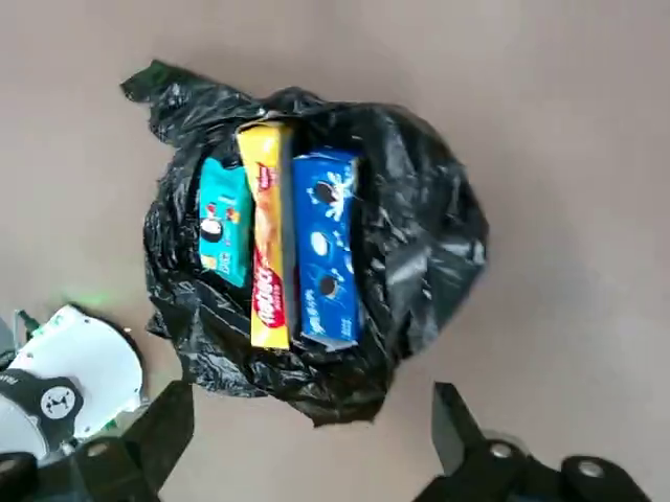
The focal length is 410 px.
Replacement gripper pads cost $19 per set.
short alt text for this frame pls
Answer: Three snack packages in an open black bag
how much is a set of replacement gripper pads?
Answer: $19
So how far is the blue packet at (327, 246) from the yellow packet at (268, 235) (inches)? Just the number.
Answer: 2.1
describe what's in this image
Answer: Looking down at an open black bag holding teal, yellow and blue snack packages on a plain pale surface, with dark gripper fingers at the bottom edge and part of a white and grey robot arm at the lower left.
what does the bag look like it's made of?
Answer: thin, glossy plastic
